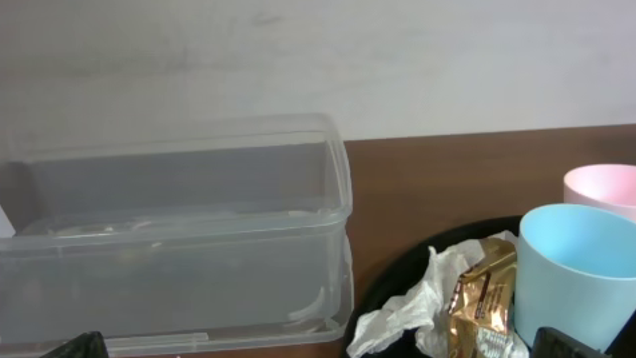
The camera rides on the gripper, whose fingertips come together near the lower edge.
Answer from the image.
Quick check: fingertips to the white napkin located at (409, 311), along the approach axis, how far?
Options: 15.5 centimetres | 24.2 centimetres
15.5 centimetres
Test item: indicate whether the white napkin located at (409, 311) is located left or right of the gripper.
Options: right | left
right
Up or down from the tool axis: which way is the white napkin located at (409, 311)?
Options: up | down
down
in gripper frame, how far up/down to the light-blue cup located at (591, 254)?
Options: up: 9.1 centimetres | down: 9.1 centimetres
down: 9.1 centimetres
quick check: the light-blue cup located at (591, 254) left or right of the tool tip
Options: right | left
right
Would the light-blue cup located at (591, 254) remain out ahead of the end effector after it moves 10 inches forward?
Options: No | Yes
No
